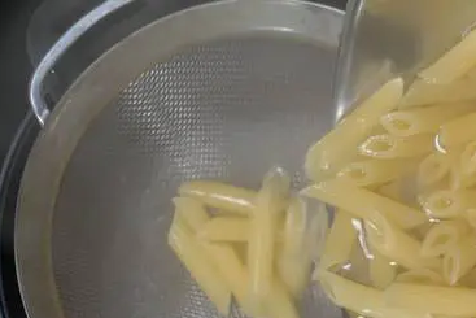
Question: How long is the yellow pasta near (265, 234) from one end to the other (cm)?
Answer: That's around 5.5 cm.

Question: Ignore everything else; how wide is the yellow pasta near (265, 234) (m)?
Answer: That'd be about 0.010 m.

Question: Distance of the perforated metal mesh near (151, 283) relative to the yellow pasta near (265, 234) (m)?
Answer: Straight line: 0.057 m.

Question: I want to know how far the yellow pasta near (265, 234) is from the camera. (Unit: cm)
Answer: About 57.6 cm from the camera.

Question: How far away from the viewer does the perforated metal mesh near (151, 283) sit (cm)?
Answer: 60.1 cm.

